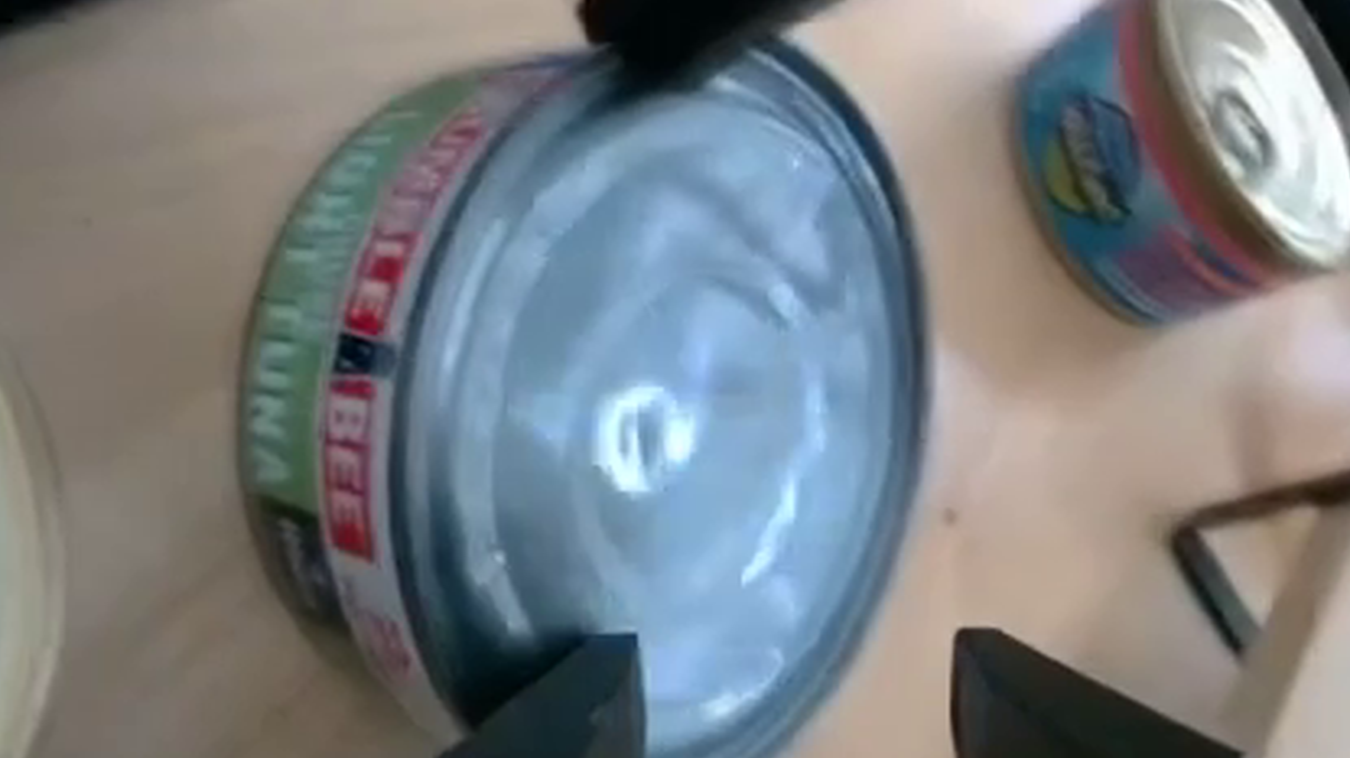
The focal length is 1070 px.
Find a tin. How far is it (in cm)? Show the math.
Location: (1185, 108)
Opposite edges: (1104, 4), (1275, 288)
Size in pixels = √((1275 - 1104)² + (288 - 4)²) = 332 px
True size ≈ 7.3 cm
Distance = focal length × true size / size in pixels = 1070 × 7.3 / 332 = 23.5 cm
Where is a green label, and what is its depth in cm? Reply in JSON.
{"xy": [339, 229], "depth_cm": 11.4}
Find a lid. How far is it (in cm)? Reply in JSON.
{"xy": [665, 395], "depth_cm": 11.7}
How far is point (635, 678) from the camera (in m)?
0.096
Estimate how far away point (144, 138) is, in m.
0.139
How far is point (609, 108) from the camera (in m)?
0.111
